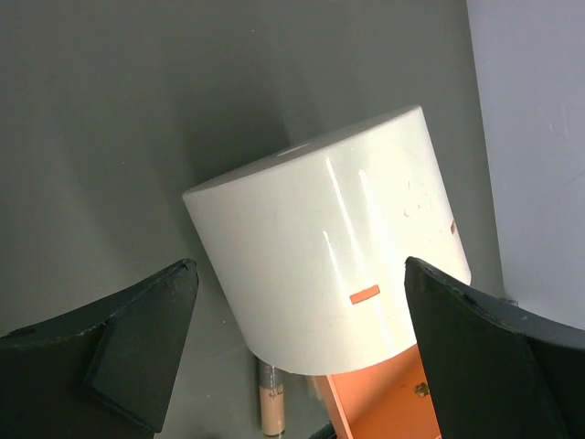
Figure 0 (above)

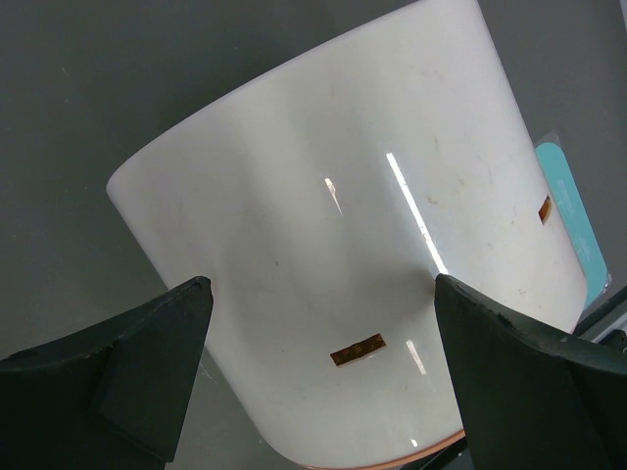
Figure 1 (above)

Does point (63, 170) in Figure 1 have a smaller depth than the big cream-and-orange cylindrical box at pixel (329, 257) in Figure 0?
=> no
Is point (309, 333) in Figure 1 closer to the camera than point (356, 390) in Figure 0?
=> yes
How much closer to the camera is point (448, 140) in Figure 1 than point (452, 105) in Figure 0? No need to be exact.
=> 22 inches
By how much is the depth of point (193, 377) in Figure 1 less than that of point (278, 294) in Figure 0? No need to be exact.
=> 5 inches
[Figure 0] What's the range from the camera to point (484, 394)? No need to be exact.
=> 3 inches
